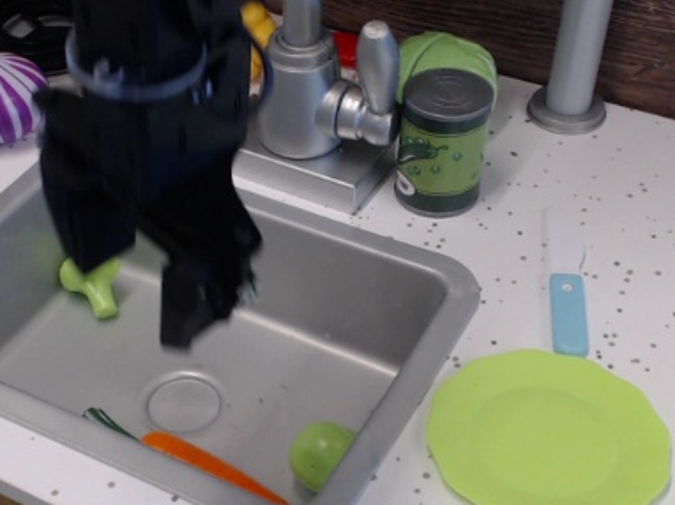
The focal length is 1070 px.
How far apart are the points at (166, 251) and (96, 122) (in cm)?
5.0
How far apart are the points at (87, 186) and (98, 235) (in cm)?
2.7
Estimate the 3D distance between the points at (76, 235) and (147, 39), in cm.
11.1
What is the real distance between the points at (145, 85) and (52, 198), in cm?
9.0
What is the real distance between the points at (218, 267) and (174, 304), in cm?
2.1
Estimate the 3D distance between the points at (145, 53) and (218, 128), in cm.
5.0
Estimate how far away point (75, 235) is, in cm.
38.4
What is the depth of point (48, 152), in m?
0.37
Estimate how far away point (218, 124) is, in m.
0.34
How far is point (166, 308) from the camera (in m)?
0.36
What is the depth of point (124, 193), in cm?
33.9
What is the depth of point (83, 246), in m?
0.39
